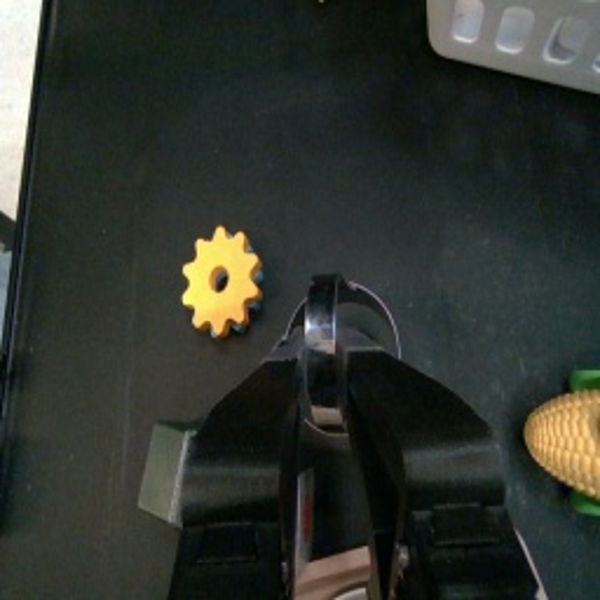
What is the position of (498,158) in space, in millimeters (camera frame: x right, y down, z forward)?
(119, -64, 223)

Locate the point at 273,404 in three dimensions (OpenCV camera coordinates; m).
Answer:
(-0.007, 0.019, 0.090)

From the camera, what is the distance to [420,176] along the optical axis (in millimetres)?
231

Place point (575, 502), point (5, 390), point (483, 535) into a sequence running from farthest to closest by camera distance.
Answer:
1. point (5, 390)
2. point (575, 502)
3. point (483, 535)

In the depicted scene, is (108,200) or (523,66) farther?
(108,200)

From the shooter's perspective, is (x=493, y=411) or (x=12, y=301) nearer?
(x=493, y=411)

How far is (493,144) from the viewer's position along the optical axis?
0.225 metres

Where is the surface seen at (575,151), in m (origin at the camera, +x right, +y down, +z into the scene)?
(0.160, -0.065, 0.213)

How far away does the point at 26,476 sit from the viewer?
0.803 ft

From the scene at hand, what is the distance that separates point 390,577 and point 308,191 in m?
0.186

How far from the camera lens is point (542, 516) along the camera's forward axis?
0.178 metres

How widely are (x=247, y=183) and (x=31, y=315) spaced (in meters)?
0.180

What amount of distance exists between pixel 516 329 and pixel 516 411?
33mm

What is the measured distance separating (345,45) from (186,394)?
214 mm

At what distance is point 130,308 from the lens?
0.257 m

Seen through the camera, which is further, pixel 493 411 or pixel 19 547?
pixel 19 547

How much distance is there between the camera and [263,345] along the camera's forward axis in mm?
229

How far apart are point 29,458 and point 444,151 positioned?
0.314 meters

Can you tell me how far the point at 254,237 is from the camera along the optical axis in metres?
0.247

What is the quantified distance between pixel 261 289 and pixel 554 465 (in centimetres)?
16.9

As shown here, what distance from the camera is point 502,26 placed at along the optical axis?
0.200 metres

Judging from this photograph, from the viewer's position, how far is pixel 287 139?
25.9cm

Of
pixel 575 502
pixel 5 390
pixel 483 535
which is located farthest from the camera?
pixel 5 390
